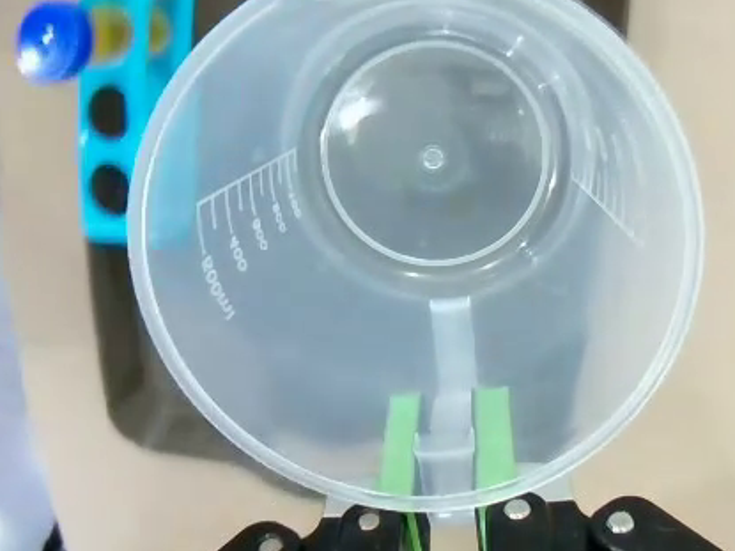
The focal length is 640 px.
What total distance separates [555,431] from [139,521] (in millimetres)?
432

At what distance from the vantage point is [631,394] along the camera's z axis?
0.335 ft

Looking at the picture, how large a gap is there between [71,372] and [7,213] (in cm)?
11.8

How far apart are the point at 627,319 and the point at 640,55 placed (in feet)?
0.846

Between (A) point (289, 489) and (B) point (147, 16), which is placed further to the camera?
(A) point (289, 489)

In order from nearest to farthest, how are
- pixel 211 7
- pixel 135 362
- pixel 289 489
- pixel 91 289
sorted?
pixel 211 7 < pixel 91 289 < pixel 135 362 < pixel 289 489

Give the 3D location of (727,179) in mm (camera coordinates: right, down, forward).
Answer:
(208, -55, 330)

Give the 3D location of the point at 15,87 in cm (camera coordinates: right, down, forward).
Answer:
(-22.5, -11.7, 35.5)

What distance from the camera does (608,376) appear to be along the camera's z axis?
113 mm

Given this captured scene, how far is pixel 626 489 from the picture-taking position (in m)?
0.402

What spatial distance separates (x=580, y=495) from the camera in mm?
406

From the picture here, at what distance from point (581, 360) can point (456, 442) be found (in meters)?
0.030

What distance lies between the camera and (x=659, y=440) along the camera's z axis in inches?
15.24

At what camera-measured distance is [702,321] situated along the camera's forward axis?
359 millimetres

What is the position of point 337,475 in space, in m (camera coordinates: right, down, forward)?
(-0.006, 0.036, 0.113)

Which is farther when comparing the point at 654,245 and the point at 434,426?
the point at 434,426

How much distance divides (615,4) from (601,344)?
0.769ft

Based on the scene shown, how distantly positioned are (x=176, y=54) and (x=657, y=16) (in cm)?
26.2

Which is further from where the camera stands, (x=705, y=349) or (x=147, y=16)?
(x=705, y=349)

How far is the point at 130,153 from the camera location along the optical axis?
298 millimetres

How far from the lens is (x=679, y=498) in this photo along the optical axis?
0.401 meters

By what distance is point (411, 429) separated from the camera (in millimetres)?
127

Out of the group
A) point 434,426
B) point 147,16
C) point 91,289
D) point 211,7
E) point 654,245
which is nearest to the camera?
point 654,245
